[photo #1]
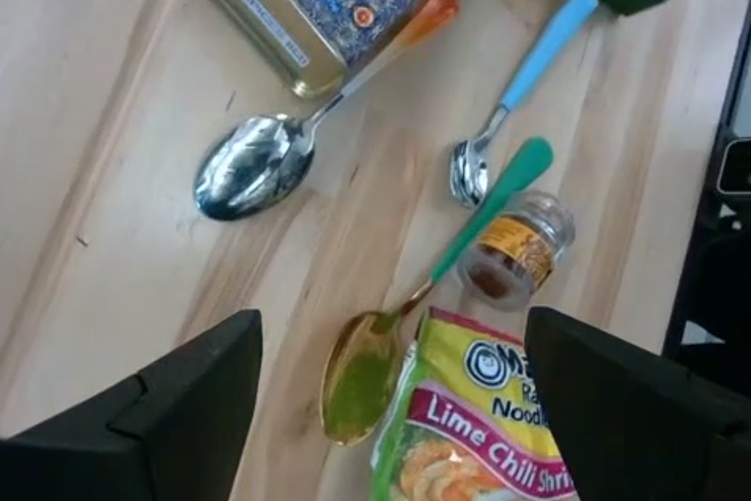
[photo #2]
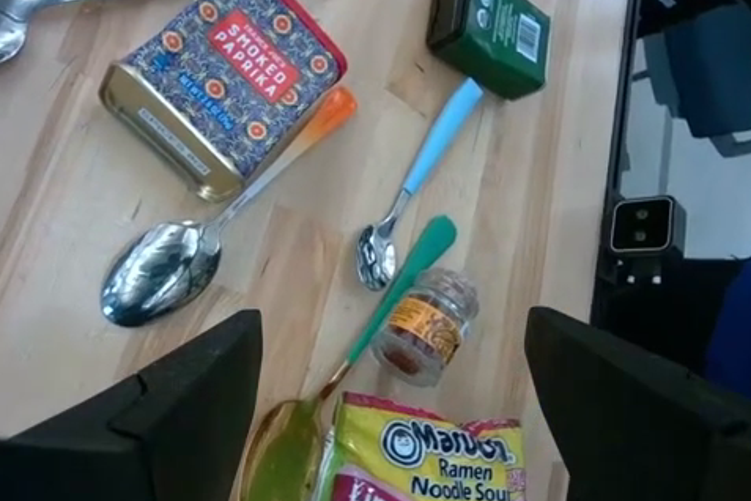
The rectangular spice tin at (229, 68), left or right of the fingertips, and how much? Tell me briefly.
My estimate is 59 millimetres left.
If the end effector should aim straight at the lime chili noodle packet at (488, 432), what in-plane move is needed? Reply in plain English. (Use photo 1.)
51 millimetres right and 103 millimetres down in the gripper's own frame.
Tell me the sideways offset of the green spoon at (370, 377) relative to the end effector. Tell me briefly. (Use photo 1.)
About 2 millimetres left, I think.
